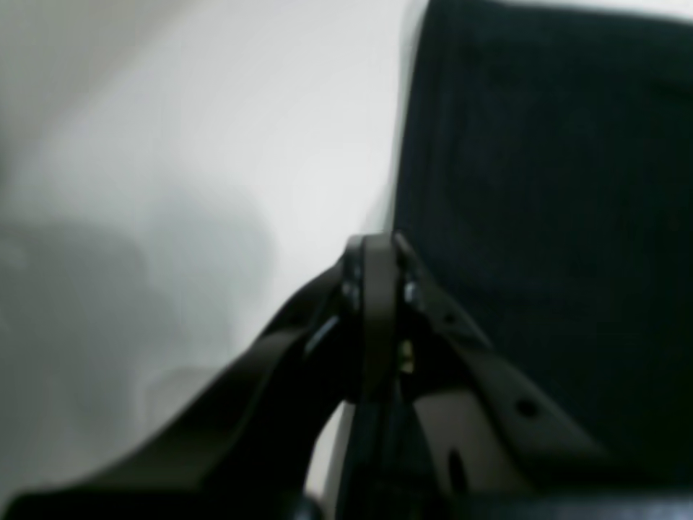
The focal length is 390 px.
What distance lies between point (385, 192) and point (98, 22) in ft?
0.610

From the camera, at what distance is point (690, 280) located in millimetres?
177

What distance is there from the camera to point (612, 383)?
169 mm

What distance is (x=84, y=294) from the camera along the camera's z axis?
0.206 meters

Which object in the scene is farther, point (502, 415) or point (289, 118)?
point (289, 118)

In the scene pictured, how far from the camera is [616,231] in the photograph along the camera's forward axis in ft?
0.601

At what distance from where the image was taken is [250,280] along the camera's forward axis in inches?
7.67

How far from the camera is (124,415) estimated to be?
0.195 m

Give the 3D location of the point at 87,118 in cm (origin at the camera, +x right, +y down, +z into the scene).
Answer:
(-13.7, -7.5, 21.8)

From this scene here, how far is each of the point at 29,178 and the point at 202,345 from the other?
5.18 inches

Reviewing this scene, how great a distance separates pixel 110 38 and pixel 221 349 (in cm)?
17.9

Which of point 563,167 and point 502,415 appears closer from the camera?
point 502,415

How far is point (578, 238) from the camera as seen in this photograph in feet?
0.606

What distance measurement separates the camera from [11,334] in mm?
208

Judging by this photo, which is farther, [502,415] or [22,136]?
[22,136]

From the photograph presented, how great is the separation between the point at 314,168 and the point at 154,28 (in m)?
0.120

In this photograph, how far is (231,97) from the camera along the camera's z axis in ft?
0.679

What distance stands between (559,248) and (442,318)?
0.131 m

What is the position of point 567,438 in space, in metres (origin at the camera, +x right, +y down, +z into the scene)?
(0.031, 0.026, 0.053)

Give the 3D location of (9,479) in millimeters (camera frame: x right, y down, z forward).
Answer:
(-163, 107, 198)

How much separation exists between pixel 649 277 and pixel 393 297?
0.517ft
